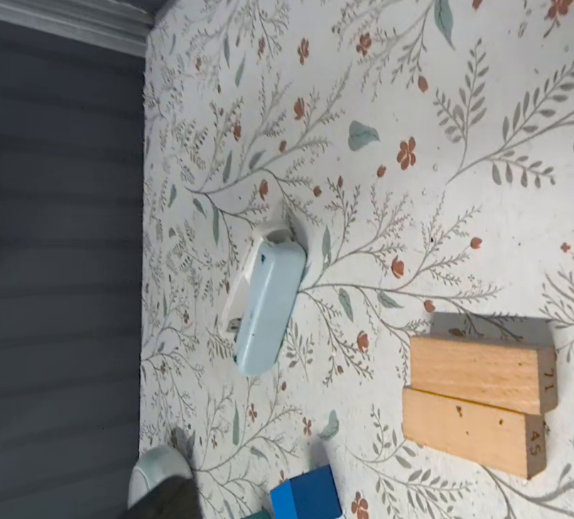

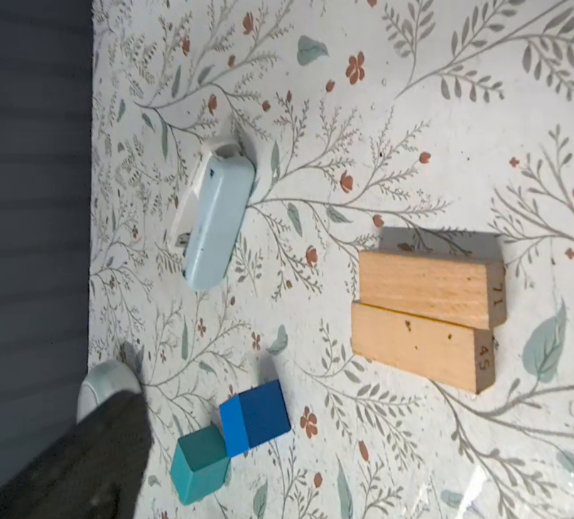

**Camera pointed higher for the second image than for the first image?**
No.

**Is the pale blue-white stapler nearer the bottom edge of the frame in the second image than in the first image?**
No.

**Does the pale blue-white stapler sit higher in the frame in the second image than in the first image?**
Yes.

